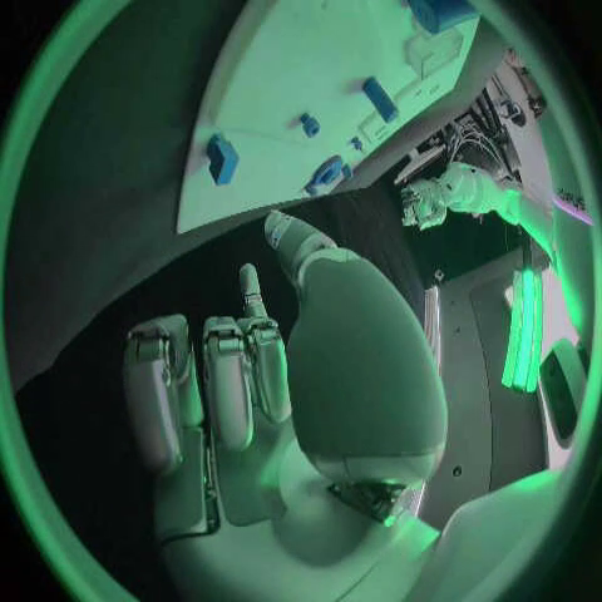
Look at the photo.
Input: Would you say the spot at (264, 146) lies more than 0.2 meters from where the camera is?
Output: No
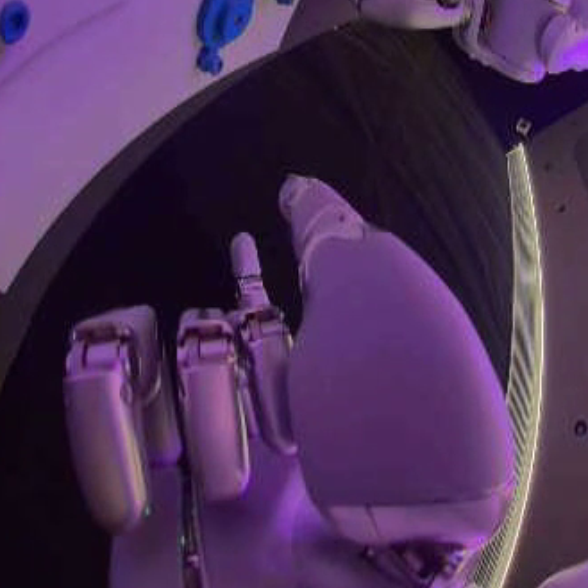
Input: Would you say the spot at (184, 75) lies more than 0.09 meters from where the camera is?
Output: Yes
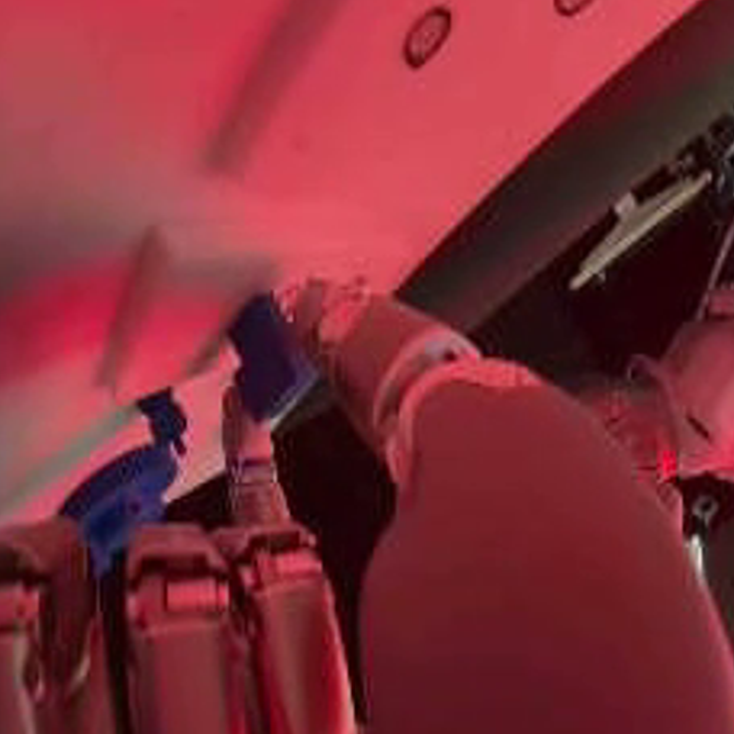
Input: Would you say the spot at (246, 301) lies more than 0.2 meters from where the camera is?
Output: No
